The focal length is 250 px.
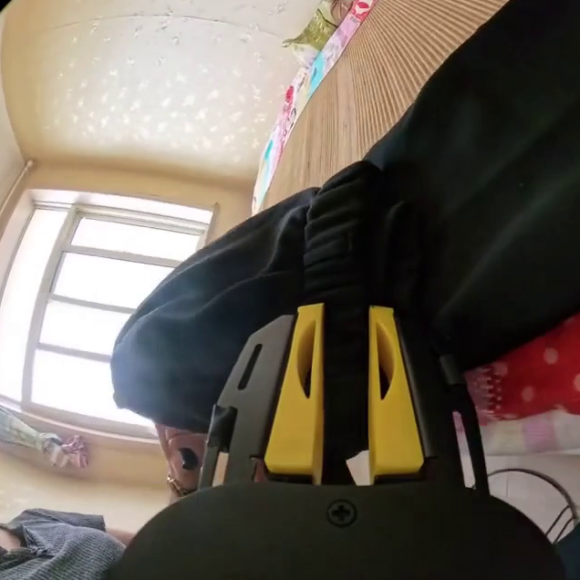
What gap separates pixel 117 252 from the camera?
2.01 meters

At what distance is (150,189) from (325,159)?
7.170ft

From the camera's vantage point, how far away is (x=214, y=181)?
2251mm

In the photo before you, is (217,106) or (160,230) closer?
(217,106)

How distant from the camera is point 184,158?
200.1cm

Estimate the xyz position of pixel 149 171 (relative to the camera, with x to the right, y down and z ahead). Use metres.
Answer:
(-1.340, -1.096, 2.106)

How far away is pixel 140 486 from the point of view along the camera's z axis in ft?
4.16

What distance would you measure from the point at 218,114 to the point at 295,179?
1.49m

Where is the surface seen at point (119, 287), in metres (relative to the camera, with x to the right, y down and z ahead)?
(-1.439, -0.048, 1.923)

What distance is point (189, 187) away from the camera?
7.134 feet

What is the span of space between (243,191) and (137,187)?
0.98 meters

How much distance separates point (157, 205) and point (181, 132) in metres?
0.66

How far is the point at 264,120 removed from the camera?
1650mm

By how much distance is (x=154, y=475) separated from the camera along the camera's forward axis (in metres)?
1.34

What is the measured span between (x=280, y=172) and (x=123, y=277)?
5.723ft

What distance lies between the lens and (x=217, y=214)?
2.16 m

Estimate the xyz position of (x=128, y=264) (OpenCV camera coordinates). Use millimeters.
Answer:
(-1407, -238, 2015)

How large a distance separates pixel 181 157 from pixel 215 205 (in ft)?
1.75

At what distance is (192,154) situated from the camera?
1.97 m
